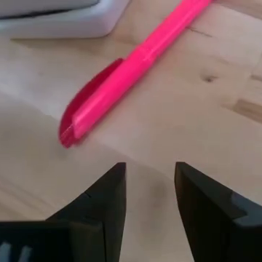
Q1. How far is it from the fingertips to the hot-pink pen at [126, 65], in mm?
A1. My estimate: 52 mm.

